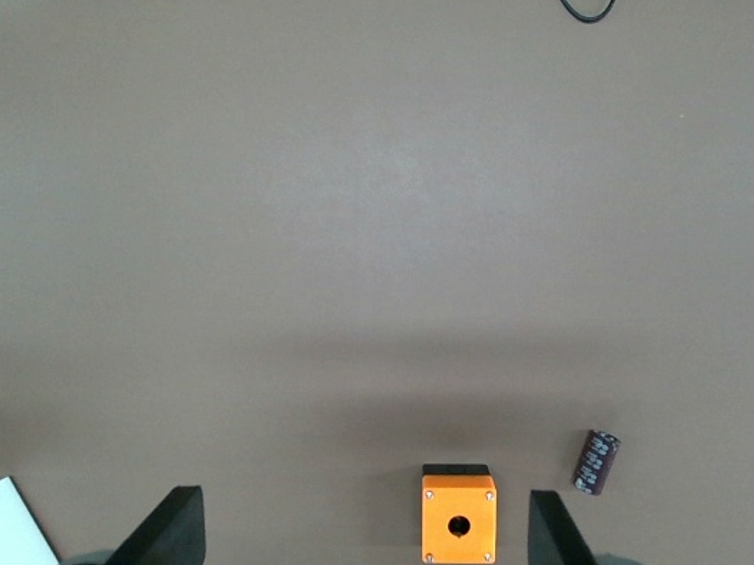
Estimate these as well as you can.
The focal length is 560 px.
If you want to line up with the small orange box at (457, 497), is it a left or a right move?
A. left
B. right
B.
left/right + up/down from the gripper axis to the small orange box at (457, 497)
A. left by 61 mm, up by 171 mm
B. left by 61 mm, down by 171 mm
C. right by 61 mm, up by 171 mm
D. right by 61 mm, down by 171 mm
D.
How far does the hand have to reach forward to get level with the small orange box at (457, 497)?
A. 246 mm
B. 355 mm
B.
